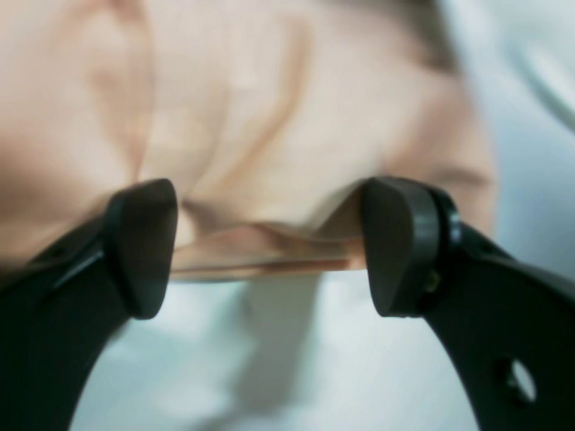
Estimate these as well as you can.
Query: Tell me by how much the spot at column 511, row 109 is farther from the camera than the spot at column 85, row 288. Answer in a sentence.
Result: The depth of the spot at column 511, row 109 exceeds that of the spot at column 85, row 288 by 87 millimeters.
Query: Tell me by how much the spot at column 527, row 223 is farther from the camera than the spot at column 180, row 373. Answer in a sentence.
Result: The depth of the spot at column 527, row 223 exceeds that of the spot at column 180, row 373 by 28 millimeters.
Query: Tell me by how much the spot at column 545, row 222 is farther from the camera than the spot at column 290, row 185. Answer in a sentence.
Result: The depth of the spot at column 545, row 222 exceeds that of the spot at column 290, row 185 by 52 millimeters.
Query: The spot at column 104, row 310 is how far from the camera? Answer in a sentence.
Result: The z-distance from the camera to the spot at column 104, row 310 is 76 millimeters.
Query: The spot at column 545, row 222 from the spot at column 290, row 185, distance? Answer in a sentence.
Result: The straight-line distance between the spot at column 545, row 222 and the spot at column 290, row 185 is 133 millimeters.
